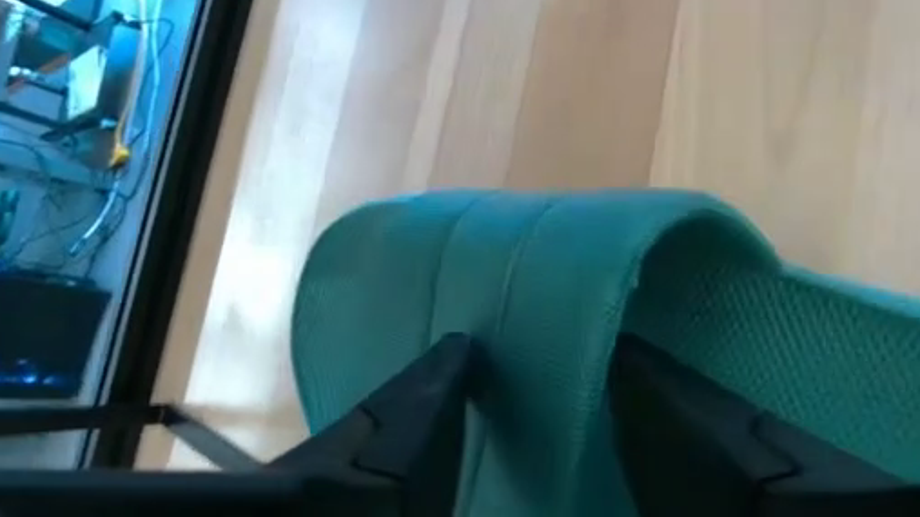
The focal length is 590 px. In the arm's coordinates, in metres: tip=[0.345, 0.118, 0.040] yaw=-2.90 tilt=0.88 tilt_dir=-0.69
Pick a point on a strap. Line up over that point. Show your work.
Strap: pixel (521, 289)
Spot straight below the gripper: (544, 359)
Offset right in the image: about 0.005 m (measured in the arm's xy plane; from this camera angle, the point appears left of the landing spot)
Offset up in the image: about 0.010 m
Image right, in the arm's axes = (cos(yaw), sin(yaw)) = (cos(-2.90), sin(-2.90)) = (-0.971, -0.239)
Image up, in the arm's axes = (-sin(yaw), cos(yaw)) = (0.239, -0.971)
Move = offset right * image right + offset up * image up = 0.005 * (-0.971, -0.239) + 0.010 * (0.239, -0.971) = (-0.002, -0.011) m
New position = tip + move = (0.345, 0.118) + (-0.002, -0.011) = (0.343, 0.107) m
Length of the move = sqrt((-0.002)^2 + (-0.011)^2) = 0.011 m
Lined up to begin with (within 0.02 m)? 0.011 < 0.02, so yes
